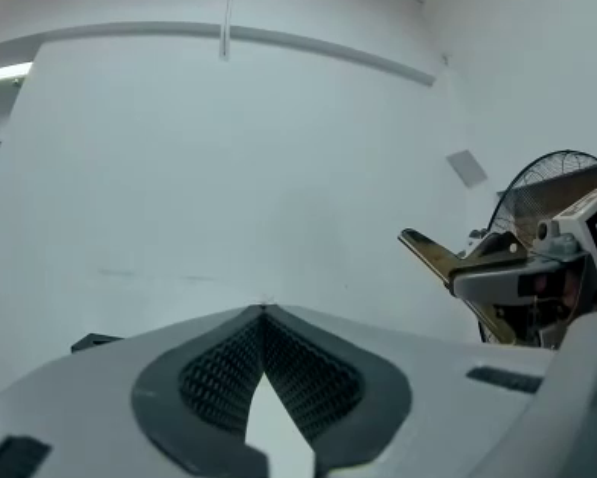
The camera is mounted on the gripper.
<question>In this image, which is closer: the clip at [440, 251] or the surface at [239, 38]? Use a full sentence.</question>
<answer>Looking at the clip at [440, 251] and the surface at [239, 38], what sits nearer the lens is the clip at [440, 251].</answer>
<question>How far is the surface at [75, 96] from me, looking through this camera? A rough figure will do. Use a full sentence.</question>
<answer>The distance between the lens and the surface at [75, 96] is 22 inches.</answer>
<question>How far away from the viewer does the surface at [210, 128] sit? A rough figure will do. Use a full sentence.</question>
<answer>The range from the camera to the surface at [210, 128] is 30 inches.</answer>
